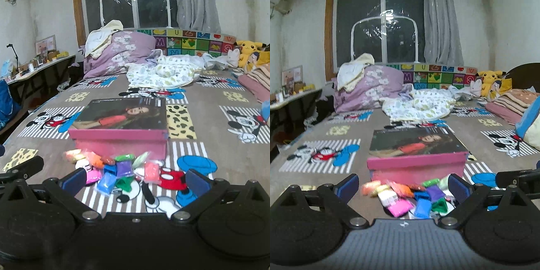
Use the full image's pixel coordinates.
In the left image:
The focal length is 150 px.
Can you tell me whether the surface at <253, 190> or the bed at pixel <218, 132> is closer to the camera?
Answer: surface at <253, 190>
Which is the closer of the two, the blue packet at pixel <105, 184> or the surface at <261, 109>?
Answer: blue packet at pixel <105, 184>
between the pink box at pixel <119, 141> and the crumpled leaf-print quilt at pixel <162, 72> which is further from camera
Answer: crumpled leaf-print quilt
How far does the purple packet at pixel <124, 168> lie from the point of view of this shot (m)?
Answer: 0.392
So how far away from us is the magenta packet at pixel <93, 176> in this picture (m)?
Answer: 0.399
Depth estimate for the salmon-pink packet at pixel <151, 171>, please. [m]
Answer: 0.385
